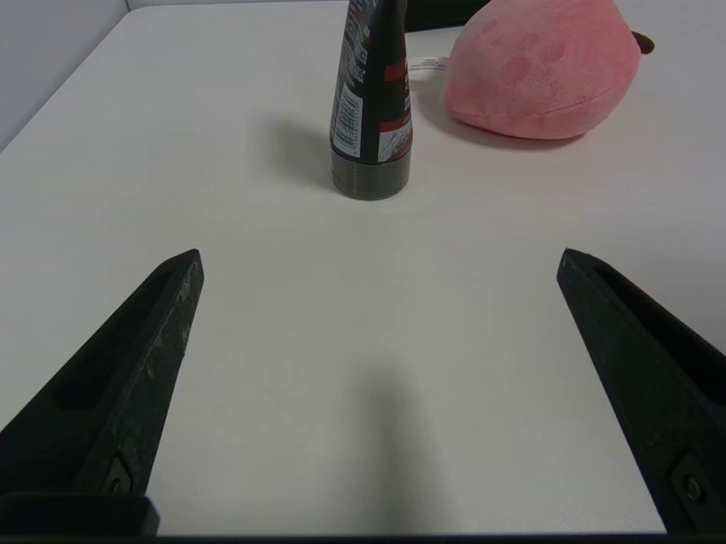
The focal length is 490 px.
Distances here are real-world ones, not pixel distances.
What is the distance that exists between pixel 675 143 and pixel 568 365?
0.23 metres

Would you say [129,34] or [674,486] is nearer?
[674,486]

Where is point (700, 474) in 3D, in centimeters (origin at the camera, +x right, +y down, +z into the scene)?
(5.3, 3.2, 7.8)

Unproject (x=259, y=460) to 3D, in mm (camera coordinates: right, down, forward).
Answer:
(-46, 83, 212)

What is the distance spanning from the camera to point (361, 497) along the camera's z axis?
0.20m

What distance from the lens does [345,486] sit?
0.20m

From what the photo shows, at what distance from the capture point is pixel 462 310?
26.7cm

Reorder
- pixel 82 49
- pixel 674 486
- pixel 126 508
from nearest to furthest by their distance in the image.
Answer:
1. pixel 126 508
2. pixel 674 486
3. pixel 82 49

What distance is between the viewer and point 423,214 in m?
0.32

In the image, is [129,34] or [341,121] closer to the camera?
[341,121]

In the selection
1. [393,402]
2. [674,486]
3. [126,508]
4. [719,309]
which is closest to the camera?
[126,508]

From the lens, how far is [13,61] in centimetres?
39.2

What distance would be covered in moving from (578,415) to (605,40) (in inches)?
9.25

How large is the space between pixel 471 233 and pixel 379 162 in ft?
0.24

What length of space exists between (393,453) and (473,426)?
3.9 cm

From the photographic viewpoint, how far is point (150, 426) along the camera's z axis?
0.09m

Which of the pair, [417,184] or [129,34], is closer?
[417,184]

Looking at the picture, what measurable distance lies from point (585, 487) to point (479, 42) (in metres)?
0.28

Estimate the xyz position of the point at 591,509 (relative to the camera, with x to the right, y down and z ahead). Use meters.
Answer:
(0.093, 0.096, 0.200)

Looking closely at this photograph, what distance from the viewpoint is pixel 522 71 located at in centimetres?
32.2

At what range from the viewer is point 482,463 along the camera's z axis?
0.696 ft

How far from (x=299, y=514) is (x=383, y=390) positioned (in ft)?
0.22

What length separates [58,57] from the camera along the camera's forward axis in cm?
45.0
